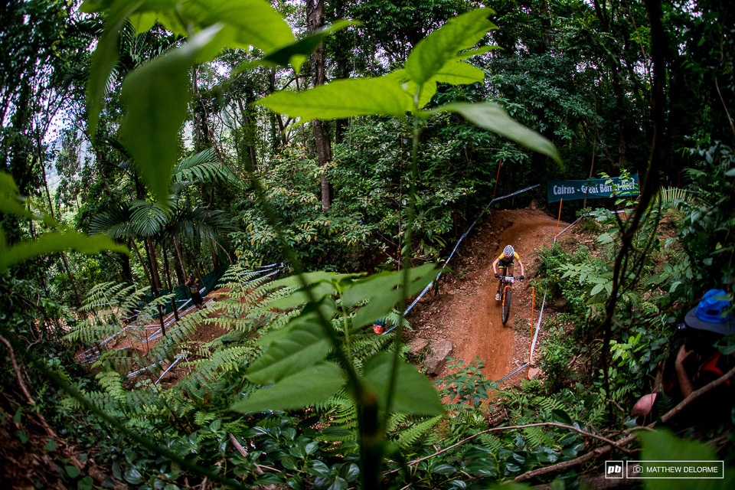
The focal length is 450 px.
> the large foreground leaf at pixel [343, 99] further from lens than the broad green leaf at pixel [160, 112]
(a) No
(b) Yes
b
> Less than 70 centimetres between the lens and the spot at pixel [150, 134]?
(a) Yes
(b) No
a
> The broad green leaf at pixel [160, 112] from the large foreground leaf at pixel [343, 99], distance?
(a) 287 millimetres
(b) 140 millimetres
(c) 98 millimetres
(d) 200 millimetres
b
